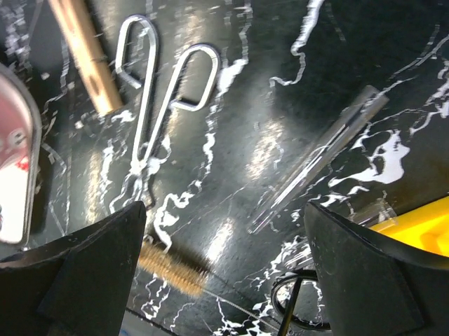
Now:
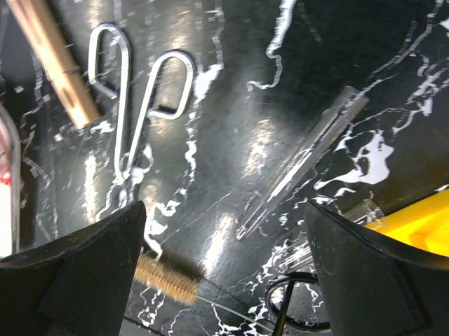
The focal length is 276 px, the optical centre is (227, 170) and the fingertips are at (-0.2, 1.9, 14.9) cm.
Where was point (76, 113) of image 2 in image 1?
[100, 100]
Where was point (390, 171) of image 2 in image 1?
[404, 171]
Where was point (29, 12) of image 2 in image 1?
[64, 0]
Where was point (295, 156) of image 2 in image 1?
[311, 152]
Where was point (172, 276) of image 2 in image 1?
[180, 268]
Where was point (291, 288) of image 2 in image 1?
[298, 285]
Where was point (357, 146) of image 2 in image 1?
[373, 145]
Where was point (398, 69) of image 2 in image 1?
[418, 71]
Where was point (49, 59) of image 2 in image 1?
[79, 46]
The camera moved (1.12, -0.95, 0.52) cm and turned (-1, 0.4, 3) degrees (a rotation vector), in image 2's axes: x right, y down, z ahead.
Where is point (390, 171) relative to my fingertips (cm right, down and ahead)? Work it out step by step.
Match in image 1: (404, 171)
Lens distortion: small
Corrected for the turn = (404, 171) rotated by (1, -0.4, -3) degrees = (401, 157)
Parallax in y = 157 − 171 = -14 px
Pixels from centre = 157 − 170 = -13 px
Depth = (focal length × move down − pixels from centre × move ahead) / parallax = (276 × (-0.95) − (-13) × 0.52) / (-14) = (-262.2 − (-6.76)) / (-14) = -255.44 / (-14) = 18.2 cm
Right of the camera ≈ 10.9 cm
Down from the camera ≈ 0.0 cm
Offset = (right, down, depth) − fingertips = (10.9, 0.0, 18.2) − (-0.2, 1.9, 14.9) = (11.1, -1.9, 3.3) cm
Between the fingers? no
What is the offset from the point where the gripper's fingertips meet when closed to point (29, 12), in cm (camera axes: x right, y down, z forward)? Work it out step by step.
Match in image 1: (64, 0)
Lens distortion: small
Corrected for the turn = (64, 0) rotated by (1, -0.4, -3) degrees = (51, 2)
Parallax in x = 51 − 29 = 22 px
Pixels from centre = 51 − 227 = -176 px
Depth = (focal length × move right − pixels from centre × move ahead) / parallax = (276 × 1.12 − (-176) × 0.52) / 22 = (309.12 − (-91.52)) / 22 = 400.64 / 22 = 18.2 cm
Right of the camera ≈ -13.2 cm
Down from the camera ≈ -10.6 cm
Offset = (right, down, depth) − fingertips = (-13.2, -10.6, 18.2) − (-0.2, 1.9, 14.9) = (-13.0, -12.5, 3.3) cm
Between the fingers? no
